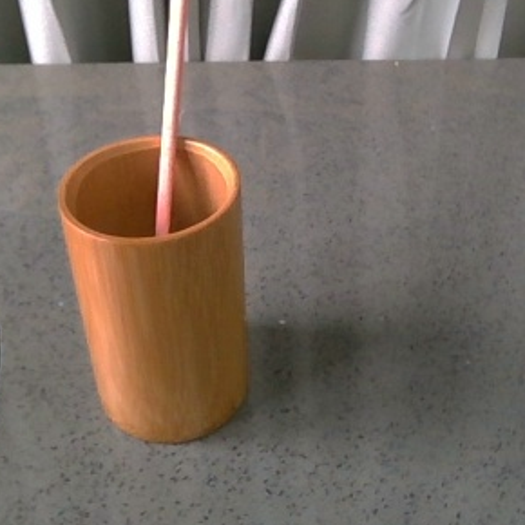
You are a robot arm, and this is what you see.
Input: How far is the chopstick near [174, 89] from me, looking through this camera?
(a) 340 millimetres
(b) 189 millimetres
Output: (a) 340 millimetres
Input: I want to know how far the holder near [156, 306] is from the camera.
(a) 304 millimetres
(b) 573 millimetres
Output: (a) 304 millimetres
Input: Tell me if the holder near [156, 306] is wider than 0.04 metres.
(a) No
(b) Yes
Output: (b) Yes
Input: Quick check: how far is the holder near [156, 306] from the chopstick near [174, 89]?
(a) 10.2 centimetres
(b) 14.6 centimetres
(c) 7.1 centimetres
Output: (a) 10.2 centimetres
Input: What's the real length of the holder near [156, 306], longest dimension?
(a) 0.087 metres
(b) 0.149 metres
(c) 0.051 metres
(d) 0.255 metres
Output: (b) 0.149 metres
